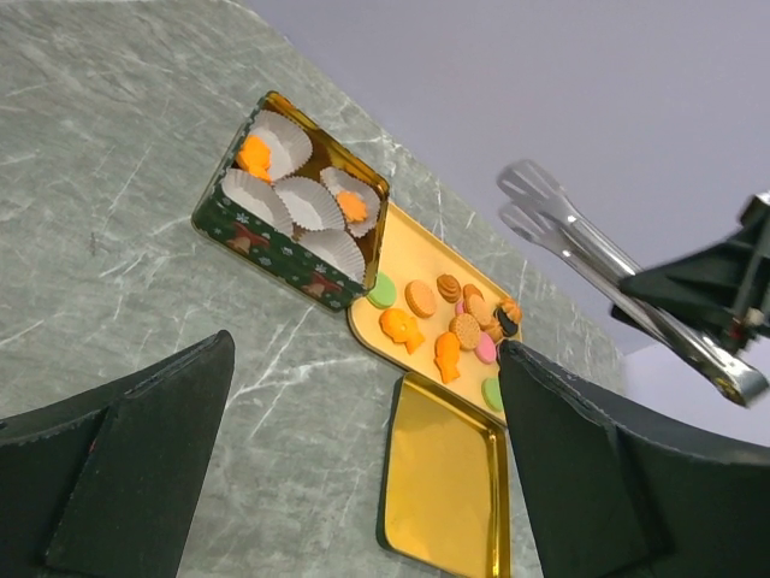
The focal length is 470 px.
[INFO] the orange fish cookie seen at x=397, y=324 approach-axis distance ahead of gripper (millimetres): 218
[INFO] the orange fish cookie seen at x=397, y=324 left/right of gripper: right
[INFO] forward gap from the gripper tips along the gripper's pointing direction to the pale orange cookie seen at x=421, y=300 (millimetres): 275
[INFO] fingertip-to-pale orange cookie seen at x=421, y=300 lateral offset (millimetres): right 48
